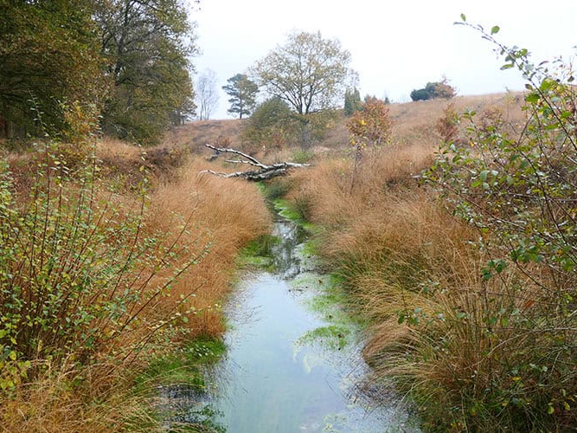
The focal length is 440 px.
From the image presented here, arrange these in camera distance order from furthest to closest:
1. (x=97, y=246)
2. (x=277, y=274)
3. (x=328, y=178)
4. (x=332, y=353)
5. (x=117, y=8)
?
(x=117, y=8) > (x=328, y=178) > (x=277, y=274) > (x=332, y=353) > (x=97, y=246)

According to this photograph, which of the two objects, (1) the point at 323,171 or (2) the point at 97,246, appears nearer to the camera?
(2) the point at 97,246

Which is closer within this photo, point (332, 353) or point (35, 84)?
point (332, 353)

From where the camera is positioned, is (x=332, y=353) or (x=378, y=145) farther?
(x=378, y=145)

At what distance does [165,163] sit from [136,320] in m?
7.67

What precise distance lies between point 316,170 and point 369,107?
558 centimetres

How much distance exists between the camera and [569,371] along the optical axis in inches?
94.4

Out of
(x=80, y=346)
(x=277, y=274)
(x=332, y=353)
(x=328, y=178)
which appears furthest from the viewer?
(x=328, y=178)

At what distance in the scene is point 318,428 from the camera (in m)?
3.25

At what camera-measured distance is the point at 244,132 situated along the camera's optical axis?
29849 mm

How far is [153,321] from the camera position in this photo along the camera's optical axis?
3.77 metres

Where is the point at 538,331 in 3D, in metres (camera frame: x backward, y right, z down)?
(-2.30, 1.27, 0.58)

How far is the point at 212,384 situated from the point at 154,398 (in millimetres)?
641

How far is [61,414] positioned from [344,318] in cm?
328

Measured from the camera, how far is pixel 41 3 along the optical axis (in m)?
11.2

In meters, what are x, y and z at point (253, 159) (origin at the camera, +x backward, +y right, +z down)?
(-16.44, -1.34, -2.12)

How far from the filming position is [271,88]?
27.1 m

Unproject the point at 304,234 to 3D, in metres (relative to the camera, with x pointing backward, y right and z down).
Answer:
(-9.49, 0.33, 0.38)

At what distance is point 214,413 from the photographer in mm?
3305

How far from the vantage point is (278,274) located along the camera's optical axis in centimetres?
688

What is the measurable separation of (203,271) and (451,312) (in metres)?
3.08

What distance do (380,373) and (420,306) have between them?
75 cm

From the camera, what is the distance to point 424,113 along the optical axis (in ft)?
101
